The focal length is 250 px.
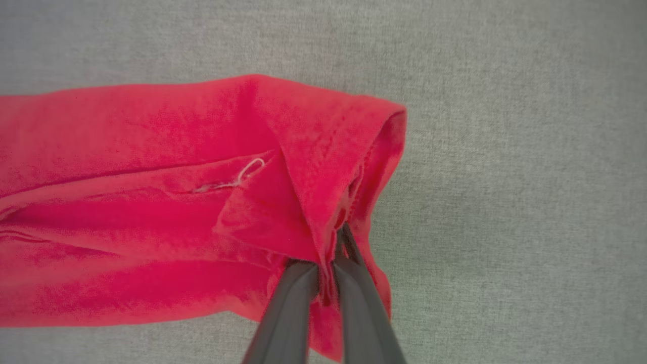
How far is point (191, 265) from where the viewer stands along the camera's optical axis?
12.9cm

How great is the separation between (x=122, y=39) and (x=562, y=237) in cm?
27.3

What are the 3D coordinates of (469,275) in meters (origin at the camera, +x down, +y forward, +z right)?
(0.050, 0.130, 0.078)

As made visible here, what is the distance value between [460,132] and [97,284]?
0.694ft

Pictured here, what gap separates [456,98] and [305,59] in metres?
0.09

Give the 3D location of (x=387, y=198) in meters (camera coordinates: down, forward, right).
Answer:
(0.009, 0.131, 0.034)

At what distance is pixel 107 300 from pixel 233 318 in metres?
0.07

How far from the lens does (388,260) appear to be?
0.13m

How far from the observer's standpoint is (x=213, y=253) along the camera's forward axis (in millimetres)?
121

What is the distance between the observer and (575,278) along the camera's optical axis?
0.13 m

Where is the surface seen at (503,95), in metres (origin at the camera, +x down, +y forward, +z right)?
(-0.047, 0.134, 0.099)

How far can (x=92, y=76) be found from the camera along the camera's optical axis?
0.14 metres

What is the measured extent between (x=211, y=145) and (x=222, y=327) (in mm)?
100

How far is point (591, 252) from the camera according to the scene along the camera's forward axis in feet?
0.42

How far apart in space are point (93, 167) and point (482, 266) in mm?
213

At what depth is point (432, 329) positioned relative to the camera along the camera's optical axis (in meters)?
0.13

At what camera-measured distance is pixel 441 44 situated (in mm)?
137

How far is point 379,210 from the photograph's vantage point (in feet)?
0.43
